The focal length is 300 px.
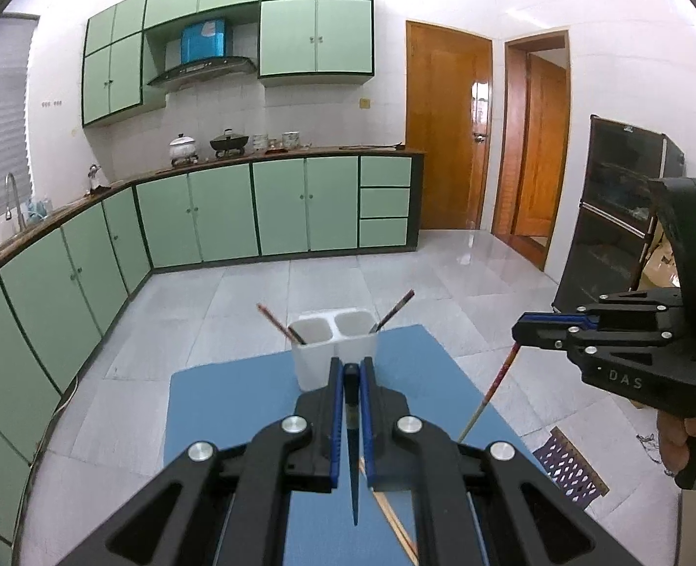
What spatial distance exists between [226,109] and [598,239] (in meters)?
2.749

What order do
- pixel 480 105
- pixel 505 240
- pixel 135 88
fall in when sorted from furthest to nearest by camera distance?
1. pixel 505 240
2. pixel 480 105
3. pixel 135 88

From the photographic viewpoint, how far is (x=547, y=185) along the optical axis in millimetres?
2563

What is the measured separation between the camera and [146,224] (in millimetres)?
1882

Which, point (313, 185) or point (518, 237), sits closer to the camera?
point (313, 185)

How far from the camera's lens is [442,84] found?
7.139ft

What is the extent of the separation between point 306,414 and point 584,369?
133 millimetres

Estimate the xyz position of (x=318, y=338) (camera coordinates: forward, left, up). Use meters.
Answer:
(0.518, 0.052, -0.097)

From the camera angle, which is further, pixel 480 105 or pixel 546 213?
pixel 546 213

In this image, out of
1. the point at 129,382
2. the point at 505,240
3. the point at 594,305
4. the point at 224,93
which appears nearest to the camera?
the point at 594,305

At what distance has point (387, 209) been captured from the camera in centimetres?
213.6

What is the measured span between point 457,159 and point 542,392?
222.5 centimetres

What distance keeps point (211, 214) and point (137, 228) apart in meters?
0.617

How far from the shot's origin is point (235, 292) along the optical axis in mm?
1826

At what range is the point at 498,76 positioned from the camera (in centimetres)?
210.4

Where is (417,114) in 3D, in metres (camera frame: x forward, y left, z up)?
(2.295, -0.606, 1.482)

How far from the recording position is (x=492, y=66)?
6.860ft

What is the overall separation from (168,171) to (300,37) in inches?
52.09

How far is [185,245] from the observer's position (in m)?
2.026

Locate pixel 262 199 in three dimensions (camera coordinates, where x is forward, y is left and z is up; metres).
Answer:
(1.972, 0.587, 0.579)

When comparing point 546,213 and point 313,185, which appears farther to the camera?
point 546,213

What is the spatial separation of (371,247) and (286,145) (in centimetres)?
98.8

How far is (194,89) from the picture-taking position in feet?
6.240
